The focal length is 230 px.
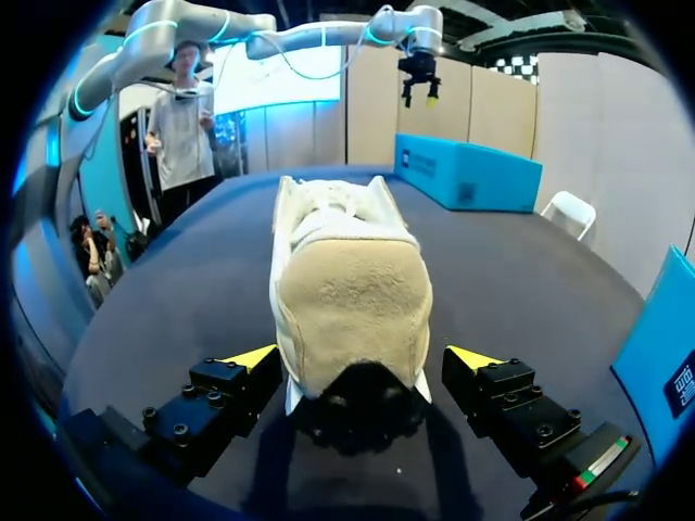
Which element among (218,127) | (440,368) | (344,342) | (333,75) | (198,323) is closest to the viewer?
(344,342)

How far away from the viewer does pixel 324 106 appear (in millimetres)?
1563

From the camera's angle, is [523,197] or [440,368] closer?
[440,368]

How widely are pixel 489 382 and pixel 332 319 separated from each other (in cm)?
5.9

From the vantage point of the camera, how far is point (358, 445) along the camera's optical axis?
0.355ft

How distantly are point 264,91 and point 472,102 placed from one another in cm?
209.6

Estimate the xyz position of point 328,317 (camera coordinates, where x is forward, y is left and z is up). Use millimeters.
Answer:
(68, 11, -15)

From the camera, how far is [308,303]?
0.224 feet

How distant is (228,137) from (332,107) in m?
1.003

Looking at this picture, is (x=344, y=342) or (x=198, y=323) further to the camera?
(x=198, y=323)

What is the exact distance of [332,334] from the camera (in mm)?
69

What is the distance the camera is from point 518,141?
189.1 cm

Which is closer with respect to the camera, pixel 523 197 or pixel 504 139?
pixel 523 197

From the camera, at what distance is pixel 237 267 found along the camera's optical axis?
0.263 m

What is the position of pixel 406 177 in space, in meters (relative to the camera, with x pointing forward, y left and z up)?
(0.631, -0.129, 0.264)

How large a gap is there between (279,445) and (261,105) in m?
1.998

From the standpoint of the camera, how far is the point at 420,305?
0.075 m

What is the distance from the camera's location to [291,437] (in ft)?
0.358

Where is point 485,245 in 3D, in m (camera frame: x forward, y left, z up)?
(0.319, -0.191, 0.033)

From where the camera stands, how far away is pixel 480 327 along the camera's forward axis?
0.614 ft

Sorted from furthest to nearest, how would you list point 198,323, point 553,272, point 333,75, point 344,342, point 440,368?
point 333,75 → point 553,272 → point 198,323 → point 440,368 → point 344,342

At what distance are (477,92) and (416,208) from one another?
8.170ft

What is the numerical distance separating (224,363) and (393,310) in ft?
0.239
